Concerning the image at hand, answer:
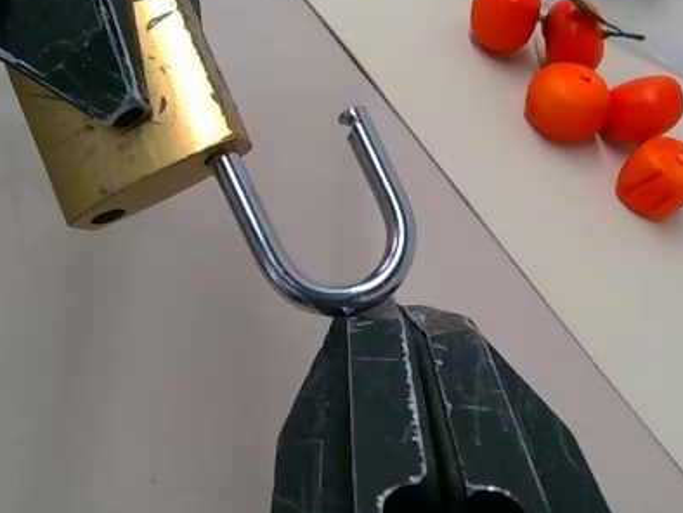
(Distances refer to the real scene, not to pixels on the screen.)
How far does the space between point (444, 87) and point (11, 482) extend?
26.8 cm

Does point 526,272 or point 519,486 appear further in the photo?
point 526,272

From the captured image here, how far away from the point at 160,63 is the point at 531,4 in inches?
12.55

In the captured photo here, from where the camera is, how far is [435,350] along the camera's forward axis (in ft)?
0.248

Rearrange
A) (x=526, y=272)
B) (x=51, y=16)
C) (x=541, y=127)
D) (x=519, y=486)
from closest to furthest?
(x=519, y=486), (x=51, y=16), (x=526, y=272), (x=541, y=127)

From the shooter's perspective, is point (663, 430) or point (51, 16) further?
point (663, 430)

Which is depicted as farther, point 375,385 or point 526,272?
point 526,272

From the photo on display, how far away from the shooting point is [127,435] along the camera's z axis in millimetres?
212

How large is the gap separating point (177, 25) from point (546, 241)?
253 millimetres

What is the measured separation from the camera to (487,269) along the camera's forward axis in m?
0.295

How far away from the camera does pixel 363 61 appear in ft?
1.153

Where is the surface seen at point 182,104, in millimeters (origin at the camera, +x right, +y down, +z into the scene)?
(-21, -20, 90)

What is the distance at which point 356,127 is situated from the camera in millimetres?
89

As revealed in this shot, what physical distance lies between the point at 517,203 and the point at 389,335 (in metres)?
0.259

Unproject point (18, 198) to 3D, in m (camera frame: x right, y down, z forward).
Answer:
(-0.118, -0.021, 0.251)

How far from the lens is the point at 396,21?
0.380 m

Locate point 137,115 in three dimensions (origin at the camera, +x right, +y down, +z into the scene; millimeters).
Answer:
(-26, -18, 88)

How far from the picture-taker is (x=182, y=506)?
0.205 meters

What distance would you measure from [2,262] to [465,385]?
0.685 ft

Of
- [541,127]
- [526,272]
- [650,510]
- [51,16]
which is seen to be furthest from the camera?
[541,127]

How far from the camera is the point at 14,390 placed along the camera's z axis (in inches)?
8.30

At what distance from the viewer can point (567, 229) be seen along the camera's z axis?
0.321 meters
